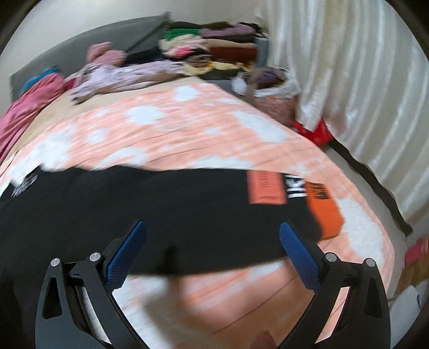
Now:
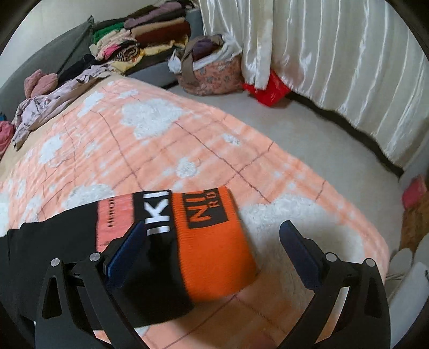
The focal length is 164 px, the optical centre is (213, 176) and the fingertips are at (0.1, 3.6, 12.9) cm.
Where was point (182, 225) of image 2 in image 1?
[311, 195]
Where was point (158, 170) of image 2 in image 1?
[287, 165]
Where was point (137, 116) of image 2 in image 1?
[252, 123]
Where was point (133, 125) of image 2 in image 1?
[253, 129]
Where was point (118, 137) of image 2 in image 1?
[243, 133]
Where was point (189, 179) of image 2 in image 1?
[305, 175]
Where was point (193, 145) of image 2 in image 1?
[303, 158]
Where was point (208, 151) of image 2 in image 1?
[311, 164]
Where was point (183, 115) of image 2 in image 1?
[289, 137]
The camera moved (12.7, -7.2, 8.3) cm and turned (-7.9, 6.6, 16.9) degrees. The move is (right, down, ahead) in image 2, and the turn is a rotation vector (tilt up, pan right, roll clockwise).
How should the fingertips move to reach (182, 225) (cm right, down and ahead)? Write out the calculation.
In image 1: (311, 195)
Lens distortion: too large to triangulate
Depth by eye ≈ 11.6 cm
Right of the camera ≈ -2.3 cm
Down from the camera ≈ 3.6 cm
From the fingertips = (right, down, depth) - fingertips = (-2.3, 3.6, 11.6) - (0.1, 3.6, 12.9) = (-2.4, 0.0, -1.3) cm
Between the fingers? maybe
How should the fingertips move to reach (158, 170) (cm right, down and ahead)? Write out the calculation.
In image 1: (287, 165)
Lens distortion: too large to triangulate
Depth by eye ≈ 15.7 cm
Right of the camera ≈ -5.5 cm
Down from the camera ≈ -0.6 cm
From the fingertips = (right, down, depth) - fingertips = (-5.5, -0.6, 15.7) - (0.1, 3.6, 12.9) = (-5.6, -4.2, 2.8) cm
Between the fingers? no
